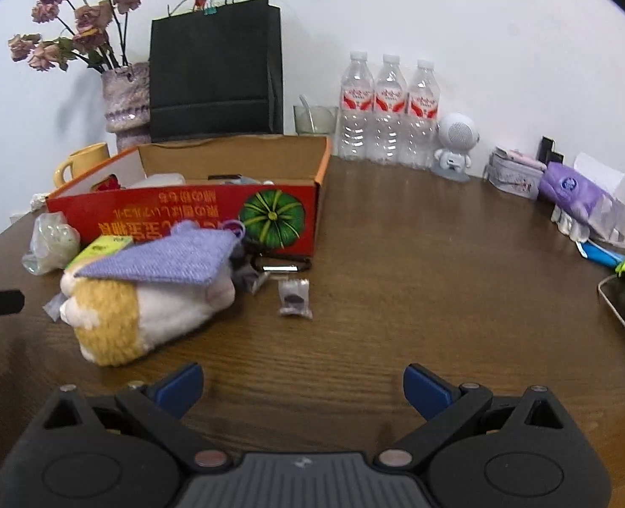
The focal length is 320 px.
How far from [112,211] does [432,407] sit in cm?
32.8

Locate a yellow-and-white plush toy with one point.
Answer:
(134, 312)

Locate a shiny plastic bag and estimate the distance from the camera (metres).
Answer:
(51,242), 0.242 metres

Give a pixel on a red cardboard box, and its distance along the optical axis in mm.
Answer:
(202, 210), 276 mm

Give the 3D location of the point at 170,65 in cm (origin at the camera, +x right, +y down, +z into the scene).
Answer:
(-26.8, -37.6, 48.9)

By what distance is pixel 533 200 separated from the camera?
53.5 centimetres

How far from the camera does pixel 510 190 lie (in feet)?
1.79

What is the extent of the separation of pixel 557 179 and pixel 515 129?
7.89 inches

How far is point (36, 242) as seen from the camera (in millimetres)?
232

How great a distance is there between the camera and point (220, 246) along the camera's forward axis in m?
0.19

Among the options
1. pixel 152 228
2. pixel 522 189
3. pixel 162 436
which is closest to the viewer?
pixel 162 436

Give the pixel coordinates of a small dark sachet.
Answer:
(294,298)

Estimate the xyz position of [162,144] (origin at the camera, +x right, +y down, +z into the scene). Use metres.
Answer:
(-0.249, -0.192, 0.467)

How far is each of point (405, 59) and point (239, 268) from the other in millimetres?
544

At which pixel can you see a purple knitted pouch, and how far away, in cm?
[163,259], 16.7 cm

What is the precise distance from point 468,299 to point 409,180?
0.33 m

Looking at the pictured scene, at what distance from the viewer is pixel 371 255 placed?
0.30 metres

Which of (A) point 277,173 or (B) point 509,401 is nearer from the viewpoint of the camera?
(B) point 509,401

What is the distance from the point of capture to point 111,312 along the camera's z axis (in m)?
0.15

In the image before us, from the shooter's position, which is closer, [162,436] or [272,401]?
[162,436]

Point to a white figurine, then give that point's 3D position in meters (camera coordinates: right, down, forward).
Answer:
(456, 147), at (0.277, -0.214, 0.545)

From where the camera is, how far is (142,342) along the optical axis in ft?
0.55

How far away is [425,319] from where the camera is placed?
22.9 centimetres
